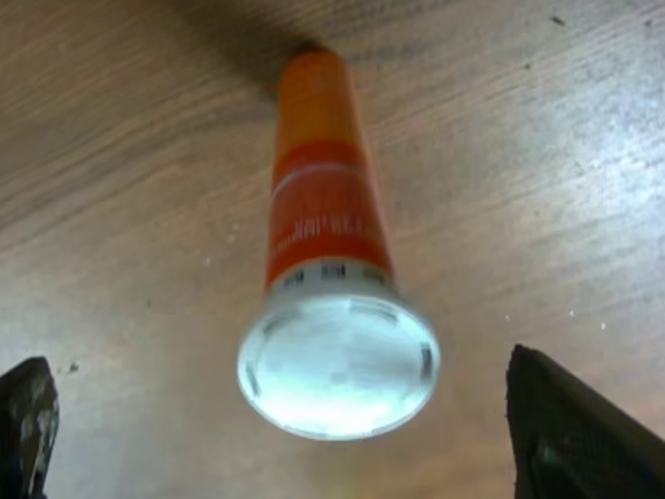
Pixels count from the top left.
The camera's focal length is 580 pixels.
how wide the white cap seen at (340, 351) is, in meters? It's about 0.032 m across.
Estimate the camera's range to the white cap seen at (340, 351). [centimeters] Roughly 9.2 cm from the viewpoint.
